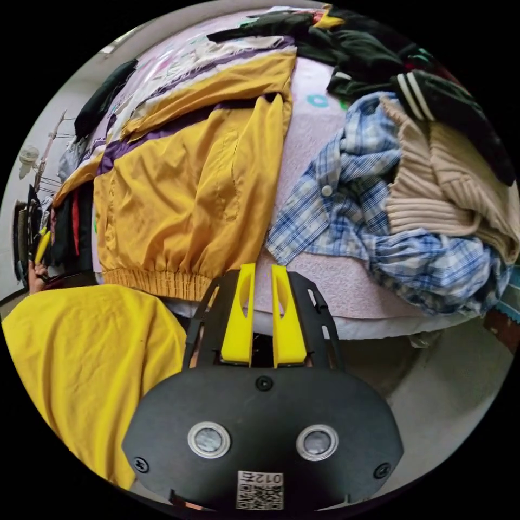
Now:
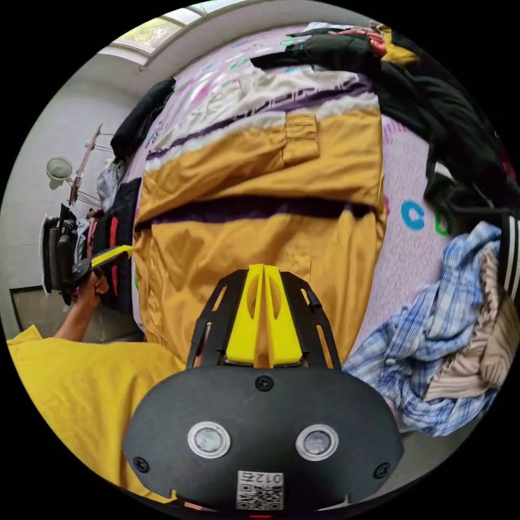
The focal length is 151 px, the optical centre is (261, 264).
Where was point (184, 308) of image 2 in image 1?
[137, 212]
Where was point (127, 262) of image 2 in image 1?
[87, 217]
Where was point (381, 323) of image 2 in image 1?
[309, 167]
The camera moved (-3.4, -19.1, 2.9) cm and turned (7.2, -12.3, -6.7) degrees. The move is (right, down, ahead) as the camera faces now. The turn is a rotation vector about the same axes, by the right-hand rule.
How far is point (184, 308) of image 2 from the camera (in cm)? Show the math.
In image 1: (137, 212)
Lens distortion: too large to triangulate
Depth by eye ≈ 28.0 cm
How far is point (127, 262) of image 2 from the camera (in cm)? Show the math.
In image 1: (87, 217)
Lens distortion: too large to triangulate
Depth by eye ≈ 45.1 cm
